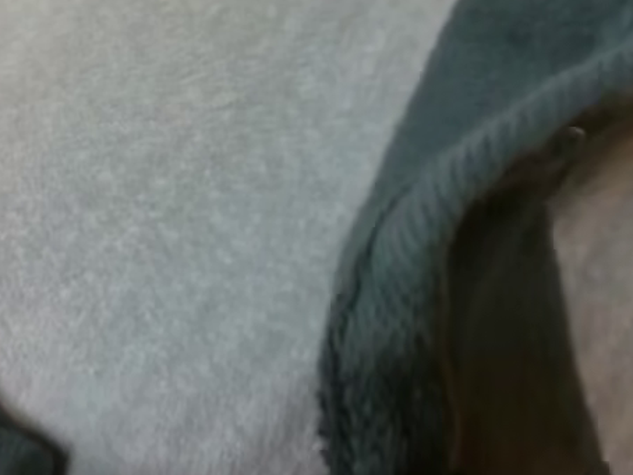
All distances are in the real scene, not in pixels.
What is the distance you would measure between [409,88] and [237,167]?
0.270 feet

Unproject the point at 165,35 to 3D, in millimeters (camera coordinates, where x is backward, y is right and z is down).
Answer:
(-389, -67, -90)

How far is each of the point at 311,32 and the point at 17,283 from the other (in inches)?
6.93

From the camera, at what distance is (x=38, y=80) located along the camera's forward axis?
40.4cm

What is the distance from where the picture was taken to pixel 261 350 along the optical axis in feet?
1.201

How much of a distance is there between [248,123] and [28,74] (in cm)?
11.1

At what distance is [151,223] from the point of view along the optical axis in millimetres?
384

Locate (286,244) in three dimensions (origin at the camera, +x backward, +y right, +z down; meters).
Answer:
(-0.367, -0.013, 0.003)

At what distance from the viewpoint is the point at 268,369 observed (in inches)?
14.35

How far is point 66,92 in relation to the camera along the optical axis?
400 mm

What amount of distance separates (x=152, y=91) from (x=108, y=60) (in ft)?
0.087

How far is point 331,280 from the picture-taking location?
360mm

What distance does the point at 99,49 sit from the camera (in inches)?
15.63

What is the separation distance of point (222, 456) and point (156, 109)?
156mm

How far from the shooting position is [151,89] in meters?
0.389

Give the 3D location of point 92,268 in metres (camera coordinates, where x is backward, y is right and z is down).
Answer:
(-0.390, -0.101, 0.014)

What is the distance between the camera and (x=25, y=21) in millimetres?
408

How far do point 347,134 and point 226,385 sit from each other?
0.395ft
